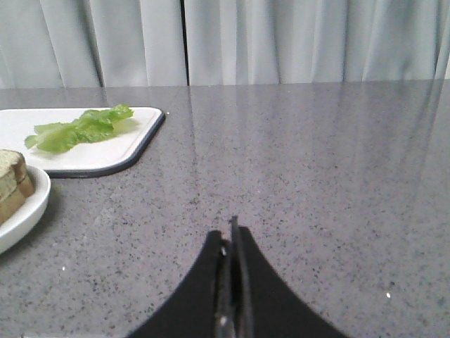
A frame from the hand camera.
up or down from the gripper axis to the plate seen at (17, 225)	down
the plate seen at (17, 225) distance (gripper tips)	0.218 m
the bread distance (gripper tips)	0.281 m
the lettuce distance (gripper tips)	0.401 m
